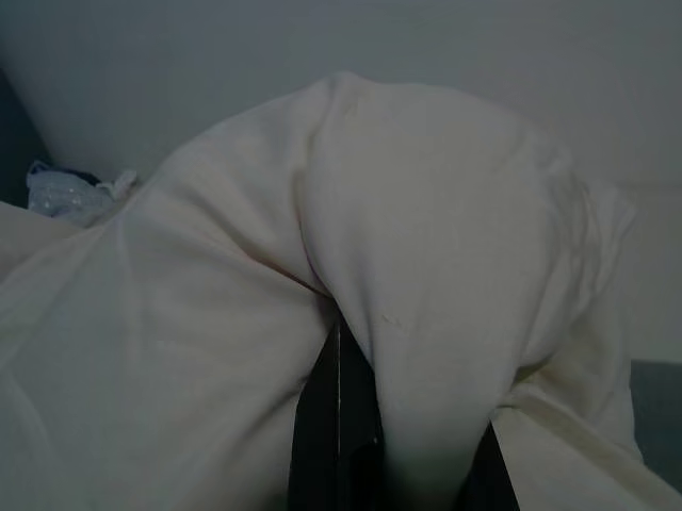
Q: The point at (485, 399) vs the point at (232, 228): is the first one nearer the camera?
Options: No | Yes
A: Yes
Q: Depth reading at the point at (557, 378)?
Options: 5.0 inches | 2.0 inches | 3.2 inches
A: 5.0 inches
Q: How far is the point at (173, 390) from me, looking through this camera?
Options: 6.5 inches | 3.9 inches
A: 3.9 inches
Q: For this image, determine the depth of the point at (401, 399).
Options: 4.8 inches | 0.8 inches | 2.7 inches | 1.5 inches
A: 2.7 inches
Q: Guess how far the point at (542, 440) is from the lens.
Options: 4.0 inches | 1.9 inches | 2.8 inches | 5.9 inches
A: 4.0 inches
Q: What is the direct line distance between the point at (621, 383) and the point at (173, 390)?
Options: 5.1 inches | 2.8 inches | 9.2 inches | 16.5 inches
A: 5.1 inches
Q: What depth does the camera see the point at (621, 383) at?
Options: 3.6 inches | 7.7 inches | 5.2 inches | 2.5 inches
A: 5.2 inches
